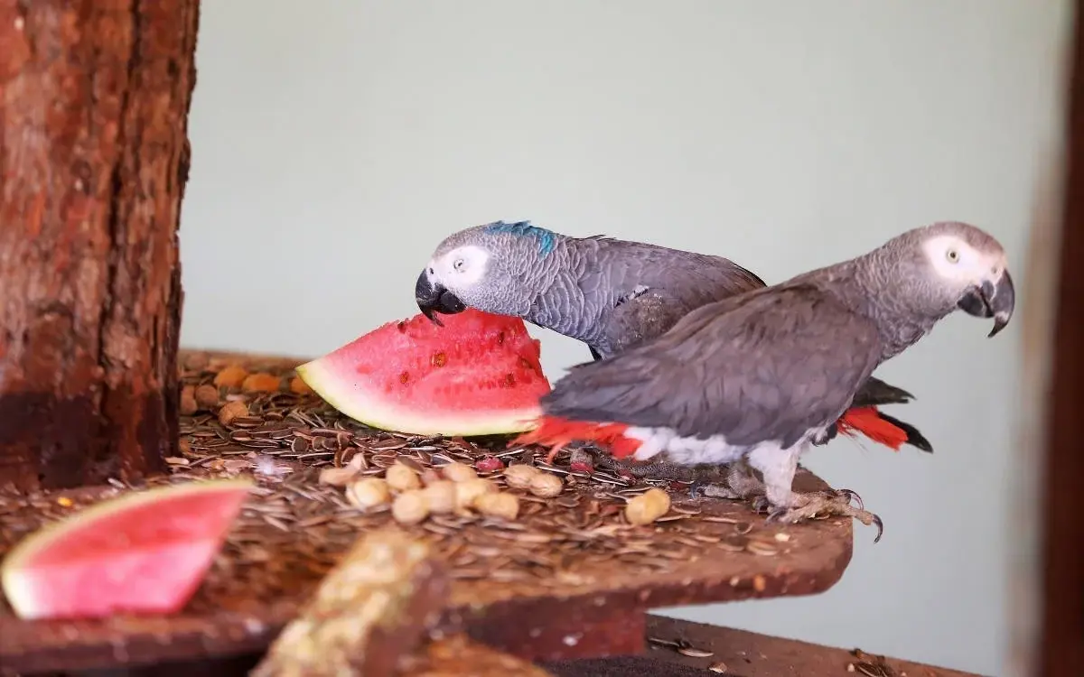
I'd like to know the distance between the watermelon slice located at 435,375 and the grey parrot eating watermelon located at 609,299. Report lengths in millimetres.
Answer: about 128mm
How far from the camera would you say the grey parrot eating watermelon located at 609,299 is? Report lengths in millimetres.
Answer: about 800mm
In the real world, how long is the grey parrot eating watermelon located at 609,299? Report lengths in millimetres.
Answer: about 299mm
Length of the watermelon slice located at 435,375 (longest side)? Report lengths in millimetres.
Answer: about 156mm
